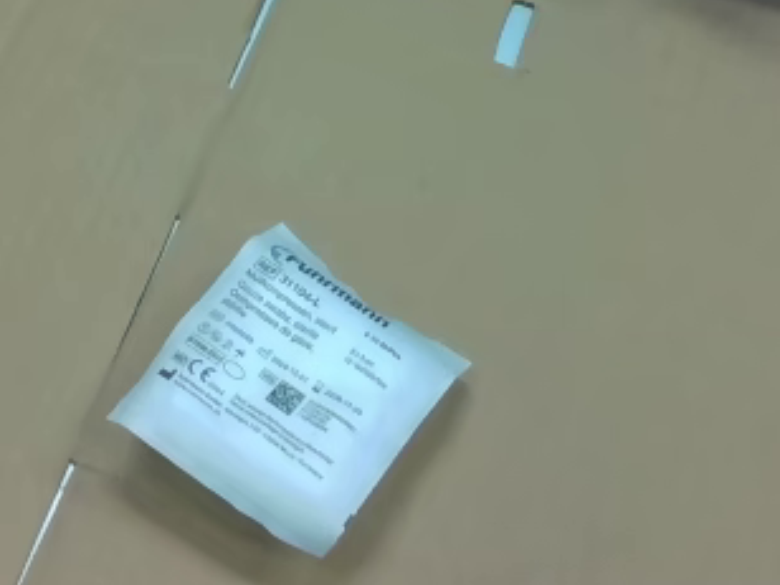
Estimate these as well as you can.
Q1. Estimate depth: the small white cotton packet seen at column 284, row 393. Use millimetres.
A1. about 425 mm

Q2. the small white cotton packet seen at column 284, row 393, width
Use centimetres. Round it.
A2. about 7 cm

